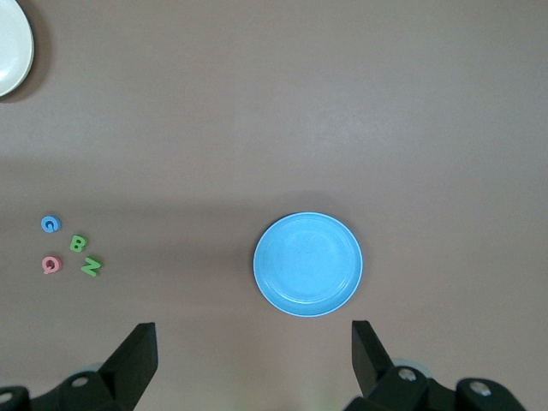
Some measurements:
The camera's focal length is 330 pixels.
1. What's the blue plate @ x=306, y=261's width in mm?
Around 197 millimetres.
